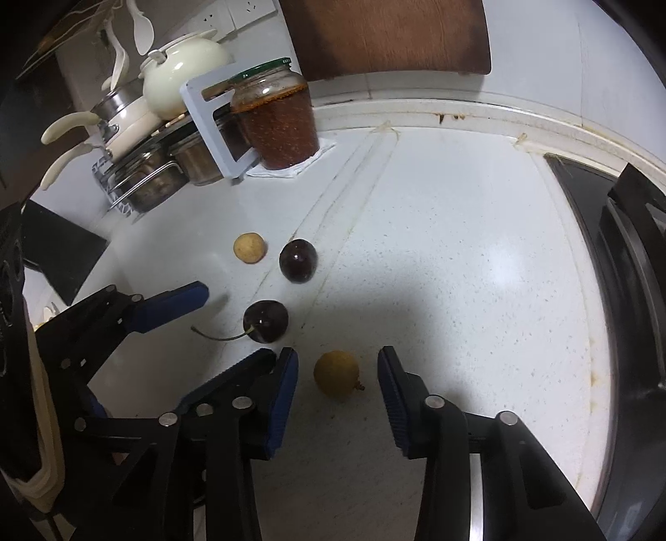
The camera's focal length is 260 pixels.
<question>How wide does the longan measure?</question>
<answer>0.9 in</answer>
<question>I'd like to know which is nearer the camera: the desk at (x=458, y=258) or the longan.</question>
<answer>The longan</answer>
